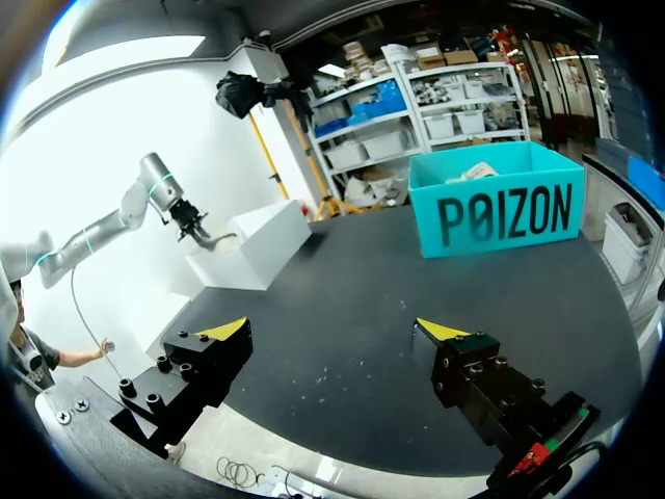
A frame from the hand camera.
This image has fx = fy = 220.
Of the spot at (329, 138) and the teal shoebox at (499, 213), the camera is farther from the spot at (329, 138).
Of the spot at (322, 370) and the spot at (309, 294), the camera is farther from the spot at (309, 294).
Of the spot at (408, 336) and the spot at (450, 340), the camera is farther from the spot at (408, 336).
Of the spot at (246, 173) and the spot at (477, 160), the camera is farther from the spot at (246, 173).
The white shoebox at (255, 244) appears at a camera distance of 56 cm.
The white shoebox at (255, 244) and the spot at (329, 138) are 234 cm apart.
